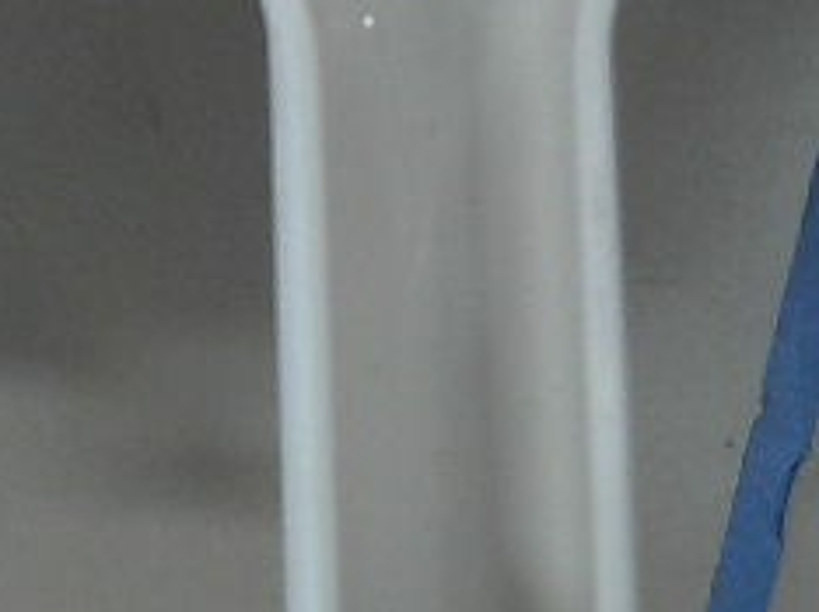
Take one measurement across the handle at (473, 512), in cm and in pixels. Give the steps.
Real span ≈ 3.2 cm
Opposite edges: (290, 516), (629, 509)
Span in pixels = √((629 − 290)² + (516 − 509)²) = 339 px
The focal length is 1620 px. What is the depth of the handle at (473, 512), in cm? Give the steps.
Depth = focal length × real span / span in pixels = 1620 × 3.2 / 339 = 15.3 cm
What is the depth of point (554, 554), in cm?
14.9
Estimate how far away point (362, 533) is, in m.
0.149
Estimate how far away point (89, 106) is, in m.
0.235
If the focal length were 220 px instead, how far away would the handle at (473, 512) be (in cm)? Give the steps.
Depth = focal length × real span / span in pixels = 220 × 3.2 / 339 = 2.1 cm
